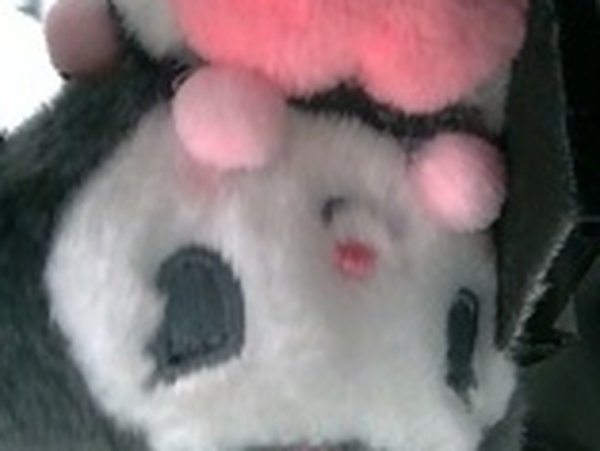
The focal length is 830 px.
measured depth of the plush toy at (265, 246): 8.7 centimetres
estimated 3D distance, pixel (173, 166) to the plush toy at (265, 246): 1.3 centimetres
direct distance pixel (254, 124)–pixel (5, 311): 3.4 centimetres
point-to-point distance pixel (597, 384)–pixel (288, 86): 18.3 centimetres
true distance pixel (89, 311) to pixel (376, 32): 4.1 centimetres
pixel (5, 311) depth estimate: 9.2 centimetres
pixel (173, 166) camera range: 8.9 centimetres
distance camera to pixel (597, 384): 23.6 centimetres
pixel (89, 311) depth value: 8.7 centimetres
